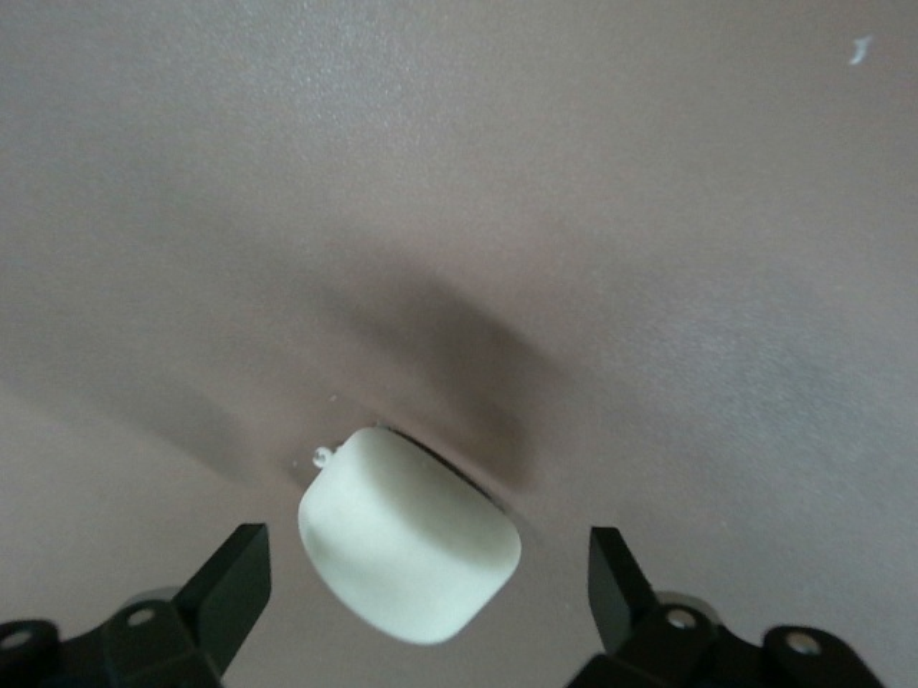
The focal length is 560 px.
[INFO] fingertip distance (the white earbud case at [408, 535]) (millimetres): 20
